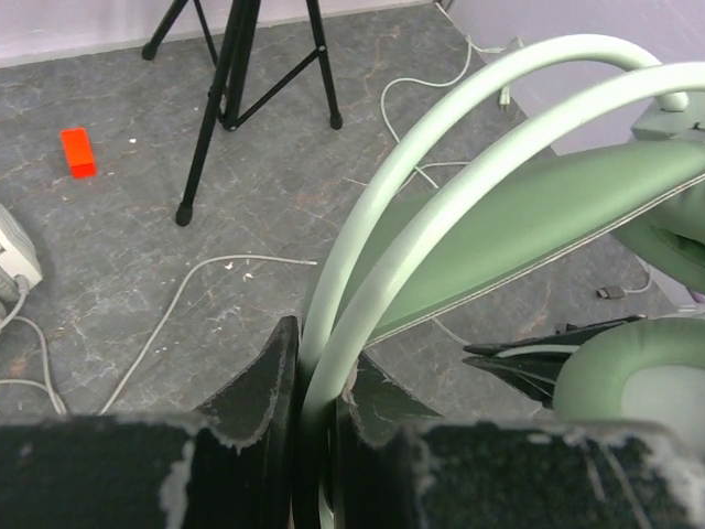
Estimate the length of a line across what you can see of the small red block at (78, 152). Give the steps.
Actual span ~ 5.7 cm
Opposite edges: (73, 129), (85, 177)
Span in the image = sqrt((85 - 73)**2 + (177 - 129)**2) = 49 px
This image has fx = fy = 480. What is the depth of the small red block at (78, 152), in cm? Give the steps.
Depth = focal length * actual span / span in the image = 480 * 5.7 / 49 = 55.8 cm
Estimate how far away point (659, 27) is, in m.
0.659
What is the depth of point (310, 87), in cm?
71.0
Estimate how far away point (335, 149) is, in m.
0.673
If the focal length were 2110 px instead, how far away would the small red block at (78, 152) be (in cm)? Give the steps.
Depth = focal length * actual span / span in the image = 2110 * 5.7 / 49 = 245.4 cm
